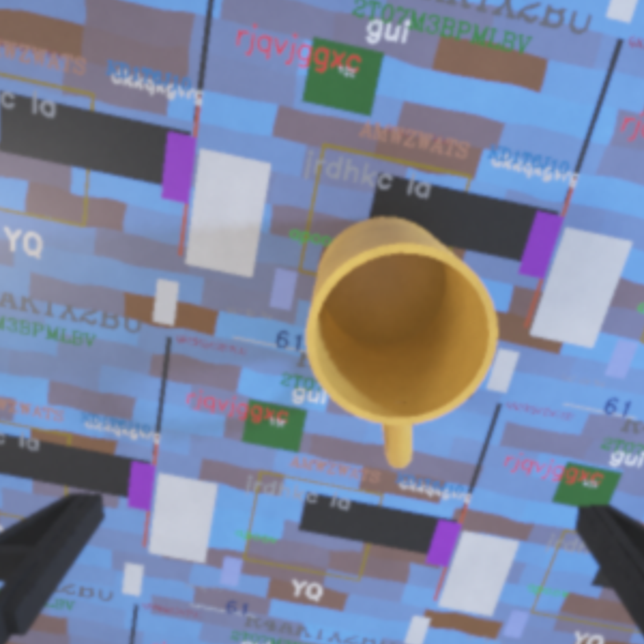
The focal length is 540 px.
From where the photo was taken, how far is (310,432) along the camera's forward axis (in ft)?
0.985

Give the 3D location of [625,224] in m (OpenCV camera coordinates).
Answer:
(0.148, -0.048, 0.262)

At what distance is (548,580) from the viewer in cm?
32.3

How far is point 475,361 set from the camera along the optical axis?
201mm

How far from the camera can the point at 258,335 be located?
0.285m

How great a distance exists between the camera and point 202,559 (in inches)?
12.88

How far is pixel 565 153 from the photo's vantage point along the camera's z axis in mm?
254

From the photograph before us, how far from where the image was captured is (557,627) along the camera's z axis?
13.13 inches

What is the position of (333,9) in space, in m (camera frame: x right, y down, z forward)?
(0.005, -0.137, 0.240)

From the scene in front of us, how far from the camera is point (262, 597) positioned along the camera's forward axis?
0.334m
